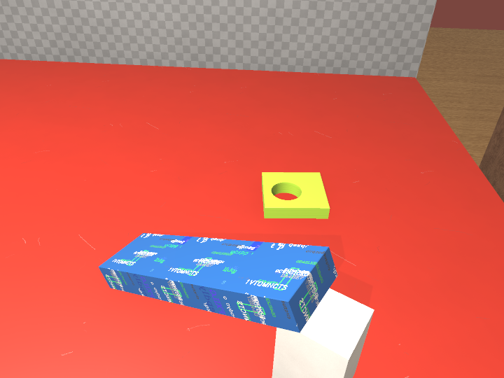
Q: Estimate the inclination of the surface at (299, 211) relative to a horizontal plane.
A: 89°.
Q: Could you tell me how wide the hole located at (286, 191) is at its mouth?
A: 1.6 in.
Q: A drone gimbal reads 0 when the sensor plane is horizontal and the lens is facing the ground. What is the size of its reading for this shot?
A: 54°.
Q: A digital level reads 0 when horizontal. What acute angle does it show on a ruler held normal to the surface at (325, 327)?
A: 90°.
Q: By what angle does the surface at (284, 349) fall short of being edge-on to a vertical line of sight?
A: 0°.
